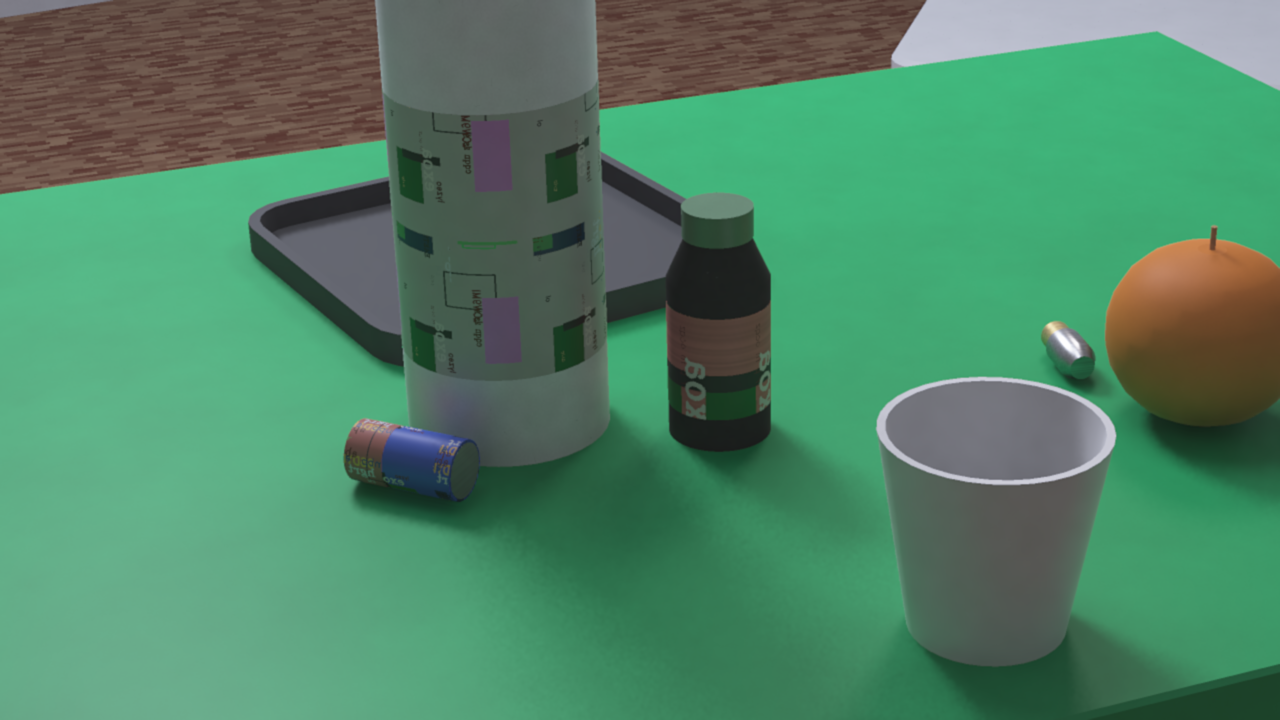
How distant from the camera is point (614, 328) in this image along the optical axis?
104.3cm

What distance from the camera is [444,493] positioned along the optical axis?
88.2 centimetres

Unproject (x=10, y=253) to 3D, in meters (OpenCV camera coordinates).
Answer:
(-0.331, -0.056, 1.149)

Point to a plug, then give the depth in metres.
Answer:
(1068, 350), 0.972 metres

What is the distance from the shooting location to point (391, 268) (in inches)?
43.67

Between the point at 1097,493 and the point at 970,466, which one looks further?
the point at 970,466

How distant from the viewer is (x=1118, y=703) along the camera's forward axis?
29.52 inches

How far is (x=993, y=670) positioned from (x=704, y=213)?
23.1cm

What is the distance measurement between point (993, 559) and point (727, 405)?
0.644ft

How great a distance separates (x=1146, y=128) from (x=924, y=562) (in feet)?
1.945

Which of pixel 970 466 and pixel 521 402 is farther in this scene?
pixel 521 402

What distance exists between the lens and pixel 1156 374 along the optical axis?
904mm

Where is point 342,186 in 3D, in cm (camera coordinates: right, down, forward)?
(-16.7, -9.7, 122.7)

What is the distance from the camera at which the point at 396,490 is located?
90.2 centimetres

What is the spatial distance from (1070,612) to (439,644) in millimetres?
228

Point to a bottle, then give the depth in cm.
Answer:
[718,328], 90.1 cm

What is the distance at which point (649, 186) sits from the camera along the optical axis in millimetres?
1170

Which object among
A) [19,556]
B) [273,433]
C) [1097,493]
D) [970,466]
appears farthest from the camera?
[273,433]

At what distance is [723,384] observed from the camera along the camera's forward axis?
2.991ft
